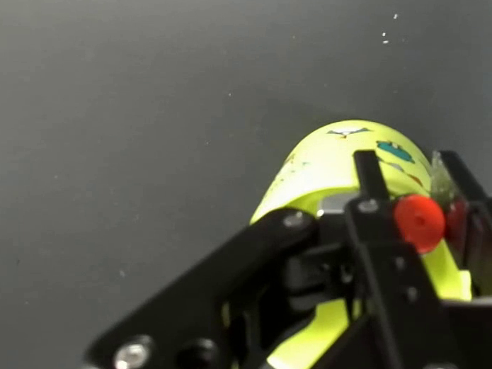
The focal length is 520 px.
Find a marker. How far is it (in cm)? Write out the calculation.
Pixel: (419, 222)
Endpoints: (410, 195), (433, 249)
Apparent size = √((433 − 410)² + (249 − 195)²) = 59 px
Physical size ≈ 1.7 cm
Distance from the camera = focal length × physical size / apparent size = 520 × 1.7 / 59 = 15.0 cm
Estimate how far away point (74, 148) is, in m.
0.293
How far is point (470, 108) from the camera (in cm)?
26.4
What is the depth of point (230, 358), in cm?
8.7
